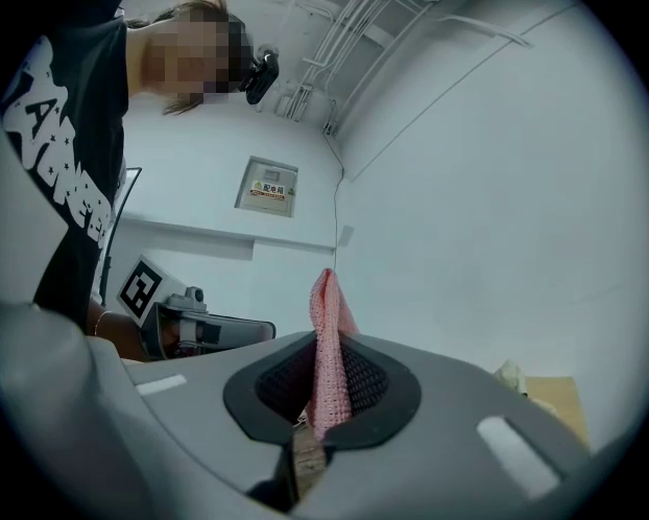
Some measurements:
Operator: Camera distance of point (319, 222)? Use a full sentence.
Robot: Looking through the camera, point (319, 222) is about 131.2 centimetres away.
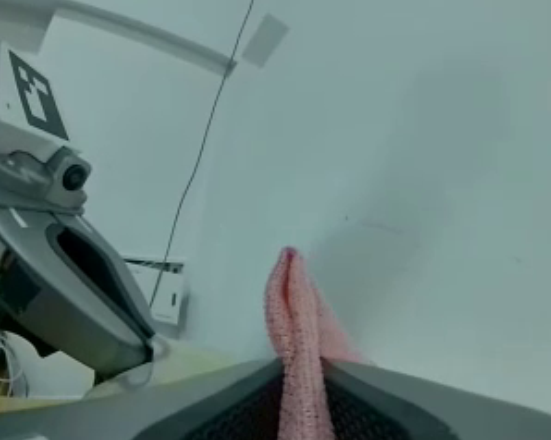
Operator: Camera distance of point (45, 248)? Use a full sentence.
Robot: Looking through the camera, point (45, 248) is about 11.4 centimetres away.
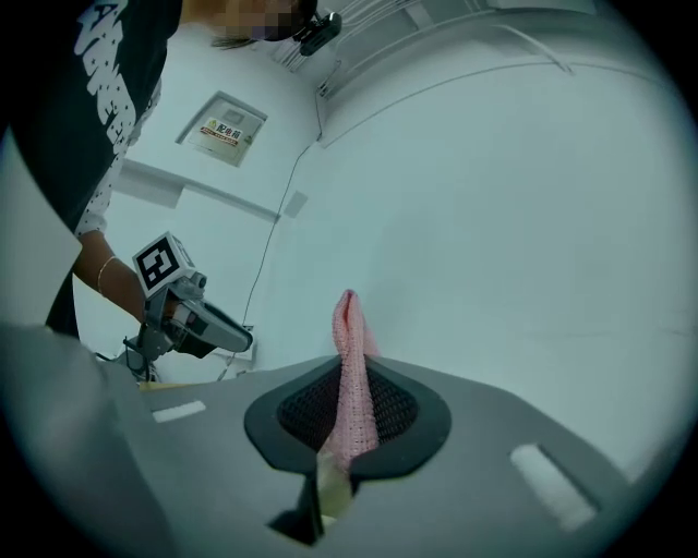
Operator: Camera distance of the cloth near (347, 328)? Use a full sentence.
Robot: Looking through the camera, the cloth near (347, 328) is about 10.4 centimetres away.
